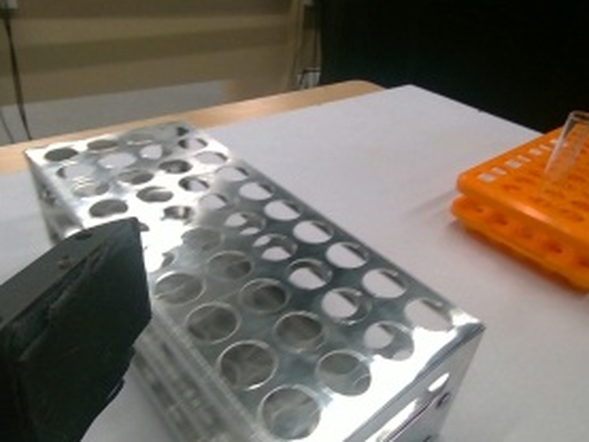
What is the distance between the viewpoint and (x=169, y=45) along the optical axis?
5.324 ft

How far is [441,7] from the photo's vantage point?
130.4 cm

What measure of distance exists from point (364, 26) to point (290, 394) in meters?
1.498

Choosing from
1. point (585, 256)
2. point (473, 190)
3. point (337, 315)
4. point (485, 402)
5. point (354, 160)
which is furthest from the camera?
point (354, 160)

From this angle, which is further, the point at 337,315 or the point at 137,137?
the point at 137,137

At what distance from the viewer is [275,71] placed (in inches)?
75.81

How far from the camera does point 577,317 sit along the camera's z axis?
11.49 inches

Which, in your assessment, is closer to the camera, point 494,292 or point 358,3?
point 494,292

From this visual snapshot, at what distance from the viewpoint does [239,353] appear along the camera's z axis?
0.523ft

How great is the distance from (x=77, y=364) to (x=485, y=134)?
1.876ft

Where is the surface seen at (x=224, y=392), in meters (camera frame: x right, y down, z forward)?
(-0.022, 0.054, 0.146)

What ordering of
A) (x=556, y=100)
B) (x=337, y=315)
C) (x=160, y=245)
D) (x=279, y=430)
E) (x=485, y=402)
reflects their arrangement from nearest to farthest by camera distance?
(x=279, y=430), (x=337, y=315), (x=160, y=245), (x=485, y=402), (x=556, y=100)

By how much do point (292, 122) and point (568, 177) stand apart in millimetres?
300

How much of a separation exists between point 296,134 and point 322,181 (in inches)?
4.15

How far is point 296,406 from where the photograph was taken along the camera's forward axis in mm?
144

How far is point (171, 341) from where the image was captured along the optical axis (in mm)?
166

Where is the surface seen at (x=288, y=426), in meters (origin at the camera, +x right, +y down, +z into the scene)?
(-0.002, 0.062, 0.138)

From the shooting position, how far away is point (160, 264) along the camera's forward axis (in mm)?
196

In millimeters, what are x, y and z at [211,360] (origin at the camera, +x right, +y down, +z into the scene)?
(-28, 47, 157)

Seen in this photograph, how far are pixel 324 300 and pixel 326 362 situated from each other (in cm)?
3.1

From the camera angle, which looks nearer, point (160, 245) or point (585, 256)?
point (160, 245)

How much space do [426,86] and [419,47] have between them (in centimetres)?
11.7

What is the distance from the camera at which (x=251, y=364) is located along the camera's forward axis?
0.156 metres
